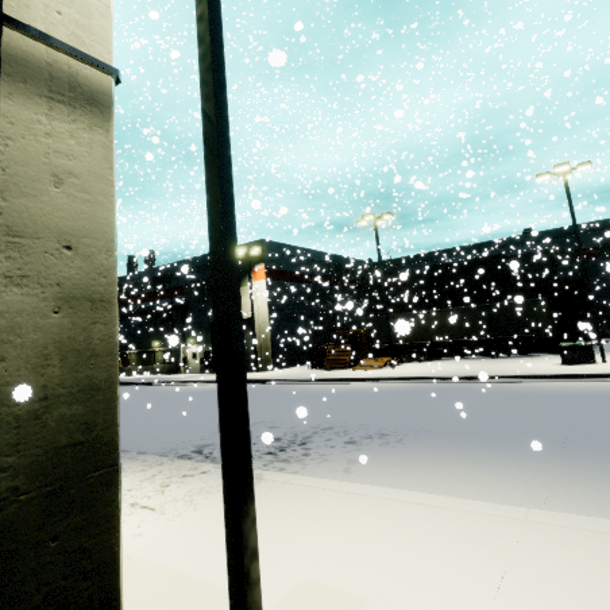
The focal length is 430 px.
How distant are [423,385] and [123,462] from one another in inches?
587

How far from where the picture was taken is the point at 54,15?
3.19m

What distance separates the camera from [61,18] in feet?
10.6

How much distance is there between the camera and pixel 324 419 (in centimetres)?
1464

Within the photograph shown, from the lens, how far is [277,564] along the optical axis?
4.98 meters

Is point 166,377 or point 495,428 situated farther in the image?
point 166,377

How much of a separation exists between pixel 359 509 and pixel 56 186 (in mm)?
5566

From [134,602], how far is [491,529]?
3991 mm

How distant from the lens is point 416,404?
1618 cm

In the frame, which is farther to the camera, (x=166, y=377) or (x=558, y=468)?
(x=166, y=377)

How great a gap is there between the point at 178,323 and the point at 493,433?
35.0 m

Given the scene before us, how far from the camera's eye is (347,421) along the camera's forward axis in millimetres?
13937

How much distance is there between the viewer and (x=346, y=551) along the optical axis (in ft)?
17.0

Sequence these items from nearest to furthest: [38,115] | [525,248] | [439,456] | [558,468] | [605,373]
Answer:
[38,115]
[558,468]
[439,456]
[605,373]
[525,248]

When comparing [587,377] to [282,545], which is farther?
[587,377]

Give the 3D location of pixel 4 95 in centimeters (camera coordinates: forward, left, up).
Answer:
(284, 218, 152)

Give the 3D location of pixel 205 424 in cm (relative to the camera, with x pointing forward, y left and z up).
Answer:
(1527, 350, -405)

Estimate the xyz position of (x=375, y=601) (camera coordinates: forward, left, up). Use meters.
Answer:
(4.24, -0.61, -2.62)

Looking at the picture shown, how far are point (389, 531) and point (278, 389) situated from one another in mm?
18872

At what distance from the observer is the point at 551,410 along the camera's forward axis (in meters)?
13.3

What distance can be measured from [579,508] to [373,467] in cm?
353

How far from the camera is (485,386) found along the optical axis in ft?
63.2

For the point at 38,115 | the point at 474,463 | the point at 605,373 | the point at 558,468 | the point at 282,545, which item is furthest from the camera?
the point at 605,373
